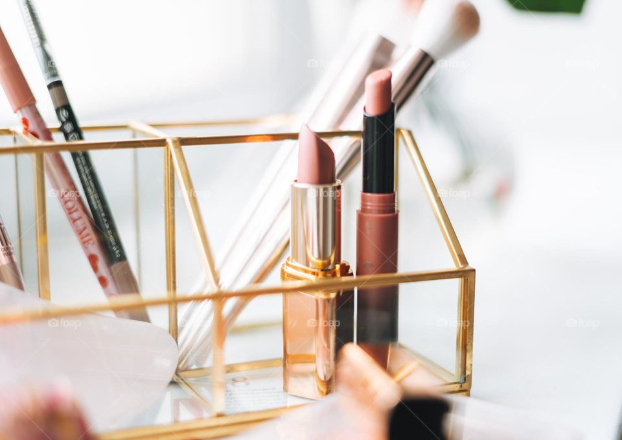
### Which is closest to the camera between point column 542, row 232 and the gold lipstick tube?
The gold lipstick tube.

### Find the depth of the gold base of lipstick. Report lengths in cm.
33.8 centimetres.

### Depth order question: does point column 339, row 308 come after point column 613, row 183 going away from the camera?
No.

